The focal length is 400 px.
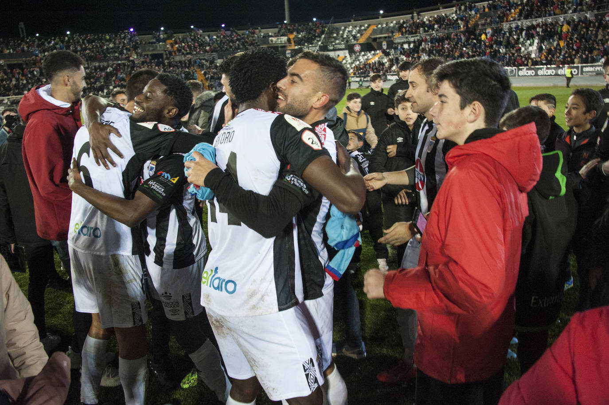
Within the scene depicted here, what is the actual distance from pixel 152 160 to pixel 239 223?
1034 mm

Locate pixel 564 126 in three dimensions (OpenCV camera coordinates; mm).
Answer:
(8528, -2483, 13203)

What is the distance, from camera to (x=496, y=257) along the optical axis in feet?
5.00

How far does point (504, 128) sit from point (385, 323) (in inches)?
93.1

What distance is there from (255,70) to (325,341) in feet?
5.26

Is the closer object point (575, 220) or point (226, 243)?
point (226, 243)

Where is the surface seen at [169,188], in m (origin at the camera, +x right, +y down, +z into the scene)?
(-0.82, -0.09, 2.42)

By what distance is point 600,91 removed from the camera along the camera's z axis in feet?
23.2

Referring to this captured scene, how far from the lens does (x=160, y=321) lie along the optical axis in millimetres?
3365

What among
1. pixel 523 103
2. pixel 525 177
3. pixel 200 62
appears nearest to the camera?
pixel 525 177

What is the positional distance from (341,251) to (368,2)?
75.0 meters

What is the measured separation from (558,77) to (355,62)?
2321cm

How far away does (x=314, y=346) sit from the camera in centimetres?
204

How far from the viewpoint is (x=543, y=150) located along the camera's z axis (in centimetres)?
379

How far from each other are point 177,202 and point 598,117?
575 cm

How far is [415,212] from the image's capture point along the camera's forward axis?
8.87 feet

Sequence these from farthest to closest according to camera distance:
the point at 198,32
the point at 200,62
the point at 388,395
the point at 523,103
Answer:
1. the point at 198,32
2. the point at 200,62
3. the point at 523,103
4. the point at 388,395

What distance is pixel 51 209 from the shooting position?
370 cm

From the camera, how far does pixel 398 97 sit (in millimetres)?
5418

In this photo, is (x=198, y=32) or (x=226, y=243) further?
(x=198, y=32)

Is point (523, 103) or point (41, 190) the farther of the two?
point (523, 103)

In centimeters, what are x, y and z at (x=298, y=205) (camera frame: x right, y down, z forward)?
(-3, 2, 185)

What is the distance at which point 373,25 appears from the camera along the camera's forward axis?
5150 cm
